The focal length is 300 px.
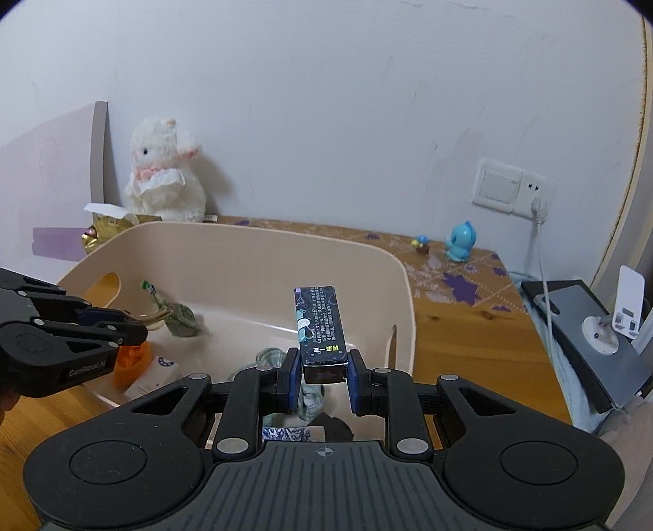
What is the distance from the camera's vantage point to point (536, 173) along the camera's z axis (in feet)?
1.44

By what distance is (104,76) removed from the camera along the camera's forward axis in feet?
1.38

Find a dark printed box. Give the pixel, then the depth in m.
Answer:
[320, 322], 0.144 m

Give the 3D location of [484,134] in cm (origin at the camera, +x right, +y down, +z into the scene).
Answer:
(27.7, -26.4, 42.6)

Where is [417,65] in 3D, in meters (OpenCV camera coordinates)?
(0.151, -0.359, 0.382)

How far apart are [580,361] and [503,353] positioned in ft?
0.68

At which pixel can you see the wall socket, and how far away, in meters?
(511, 185), 0.460 meters

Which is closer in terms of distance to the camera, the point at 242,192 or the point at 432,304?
the point at 432,304

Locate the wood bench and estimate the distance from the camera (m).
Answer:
(461,326), 0.360 m

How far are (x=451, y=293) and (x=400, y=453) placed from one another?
0.40 metres

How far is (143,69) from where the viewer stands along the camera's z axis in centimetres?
41.8

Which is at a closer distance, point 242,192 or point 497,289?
point 497,289

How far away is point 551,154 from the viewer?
410 millimetres

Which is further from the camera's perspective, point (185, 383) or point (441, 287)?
point (441, 287)

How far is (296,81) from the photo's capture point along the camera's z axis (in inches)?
16.82

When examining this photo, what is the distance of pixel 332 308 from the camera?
5.92 inches

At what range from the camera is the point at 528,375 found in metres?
0.29

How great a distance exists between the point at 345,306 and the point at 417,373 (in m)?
0.10

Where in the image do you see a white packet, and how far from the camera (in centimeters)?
[152, 376], 25.1 centimeters

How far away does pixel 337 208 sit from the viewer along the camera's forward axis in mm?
554

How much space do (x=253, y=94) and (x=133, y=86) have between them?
285 mm
